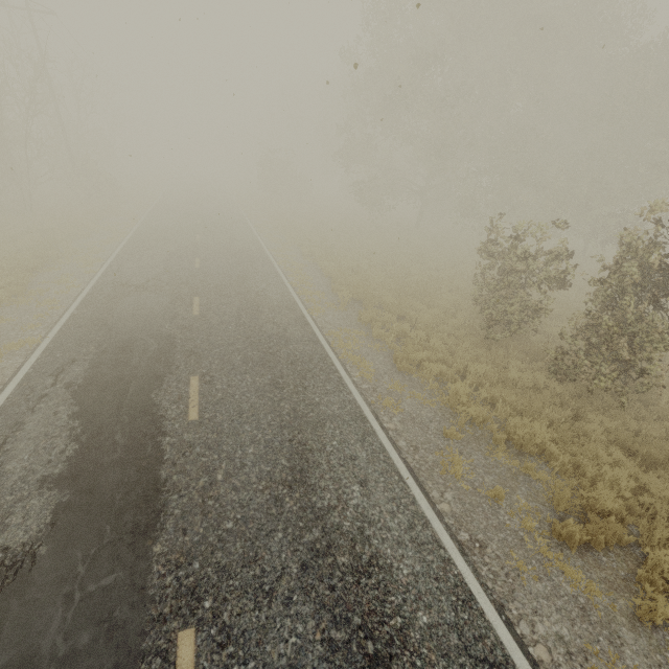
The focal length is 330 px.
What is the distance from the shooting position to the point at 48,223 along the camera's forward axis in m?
18.4

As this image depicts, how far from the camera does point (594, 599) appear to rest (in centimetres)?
472

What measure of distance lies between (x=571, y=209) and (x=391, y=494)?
28715 mm

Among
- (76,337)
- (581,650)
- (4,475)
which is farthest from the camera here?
(76,337)

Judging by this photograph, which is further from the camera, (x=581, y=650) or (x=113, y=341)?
(x=113, y=341)

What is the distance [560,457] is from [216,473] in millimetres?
6556

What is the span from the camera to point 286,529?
4891 millimetres

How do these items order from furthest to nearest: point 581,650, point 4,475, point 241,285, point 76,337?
point 241,285, point 76,337, point 4,475, point 581,650

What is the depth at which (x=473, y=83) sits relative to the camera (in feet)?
79.8

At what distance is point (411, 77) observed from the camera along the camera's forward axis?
64.2 feet

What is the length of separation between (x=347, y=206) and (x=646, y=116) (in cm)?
2568

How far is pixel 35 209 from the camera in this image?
68.7 ft

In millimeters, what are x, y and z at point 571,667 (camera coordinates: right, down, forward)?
(2853, 4012, 4031)

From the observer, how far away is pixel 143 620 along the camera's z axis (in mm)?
3797

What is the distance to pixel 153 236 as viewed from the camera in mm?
18906

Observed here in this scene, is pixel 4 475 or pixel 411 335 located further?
pixel 411 335

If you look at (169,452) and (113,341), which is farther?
(113,341)

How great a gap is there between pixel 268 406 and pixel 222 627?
387 centimetres

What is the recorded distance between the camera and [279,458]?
602cm

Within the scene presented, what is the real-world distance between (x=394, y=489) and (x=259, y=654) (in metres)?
2.94

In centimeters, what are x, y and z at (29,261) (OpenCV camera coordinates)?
(-1184, -282, 1300)
